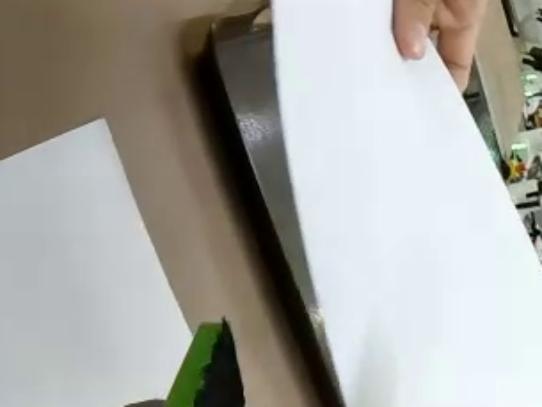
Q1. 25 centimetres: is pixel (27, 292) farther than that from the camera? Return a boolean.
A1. true

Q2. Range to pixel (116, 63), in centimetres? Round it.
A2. 42 centimetres

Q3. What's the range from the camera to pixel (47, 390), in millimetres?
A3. 317 millimetres

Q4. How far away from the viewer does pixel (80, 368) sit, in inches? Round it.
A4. 13 inches

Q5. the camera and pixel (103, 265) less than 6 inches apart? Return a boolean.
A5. false

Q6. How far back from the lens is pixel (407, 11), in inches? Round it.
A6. 10 inches

